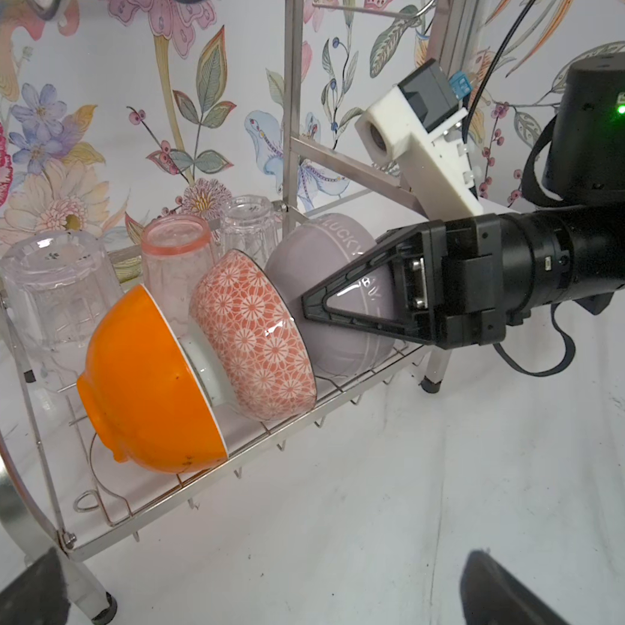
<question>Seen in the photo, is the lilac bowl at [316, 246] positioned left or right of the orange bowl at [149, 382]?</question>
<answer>right</answer>
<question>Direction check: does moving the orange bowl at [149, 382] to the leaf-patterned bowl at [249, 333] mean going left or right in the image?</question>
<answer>right</answer>
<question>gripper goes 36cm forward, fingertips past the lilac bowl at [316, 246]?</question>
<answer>Yep.</answer>
